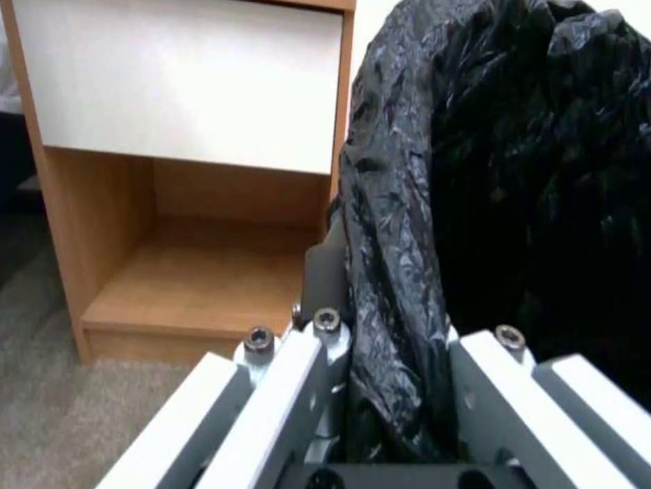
<question>Say which is more distant from the camera: the crinkly black bag located at <524, 165> or the point at <366, 92>.</question>
<answer>crinkly black bag located at <524, 165></answer>
<question>Guess how far the point at <24, 273> is from the lens. Report lengths in millimeters.</question>
<answer>692</answer>
<question>Guess how far the point at <177, 368> is from the lens. Report lengths in millimeters.</question>
<answer>572</answer>
